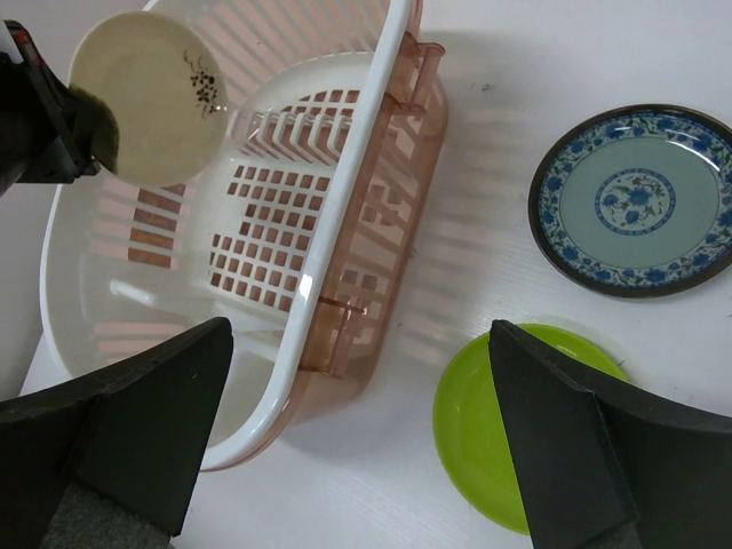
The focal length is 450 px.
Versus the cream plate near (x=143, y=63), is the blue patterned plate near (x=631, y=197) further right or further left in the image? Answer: Right
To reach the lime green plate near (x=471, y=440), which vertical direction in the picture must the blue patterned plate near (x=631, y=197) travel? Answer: Down
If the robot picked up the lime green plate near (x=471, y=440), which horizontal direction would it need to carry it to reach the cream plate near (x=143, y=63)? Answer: Left
